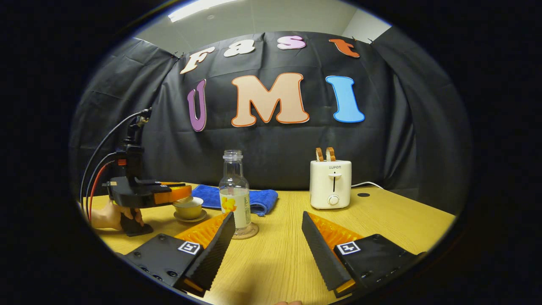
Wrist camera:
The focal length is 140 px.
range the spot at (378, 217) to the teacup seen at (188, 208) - 508 millimeters.
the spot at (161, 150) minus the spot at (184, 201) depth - 500 millimeters.
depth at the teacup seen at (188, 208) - 269 millimeters.
